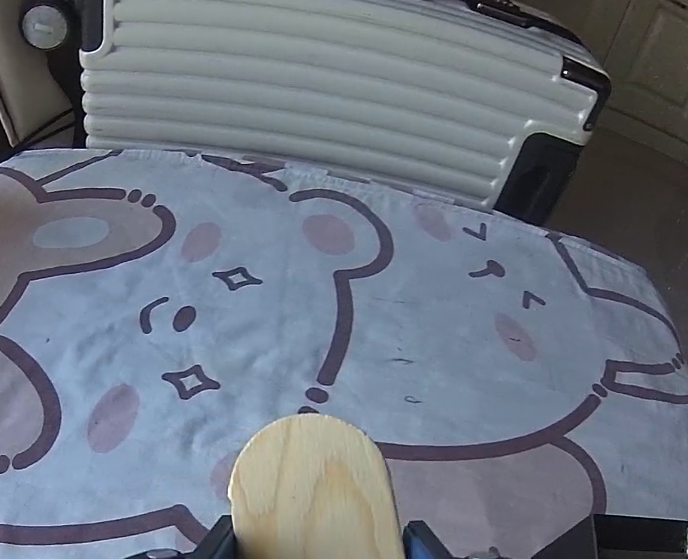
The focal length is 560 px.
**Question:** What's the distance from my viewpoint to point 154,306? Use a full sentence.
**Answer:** The estimated depth of point 154,306 from the camera is 15.3 inches.

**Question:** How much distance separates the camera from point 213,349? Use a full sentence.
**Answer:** The estimated depth of point 213,349 from the camera is 14.5 inches.

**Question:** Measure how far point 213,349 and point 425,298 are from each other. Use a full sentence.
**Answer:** Measured in 3D, the distance from point 213,349 to point 425,298 is 6.9 inches.

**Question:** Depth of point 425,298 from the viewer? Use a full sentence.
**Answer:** The camera sees point 425,298 at a depth of 17.5 inches.

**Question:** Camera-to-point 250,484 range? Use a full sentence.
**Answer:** From the viewpoint of this photo, point 250,484 is 5.2 inches away.

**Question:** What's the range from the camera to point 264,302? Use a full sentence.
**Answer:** The range from the camera to point 264,302 is 16.1 inches.

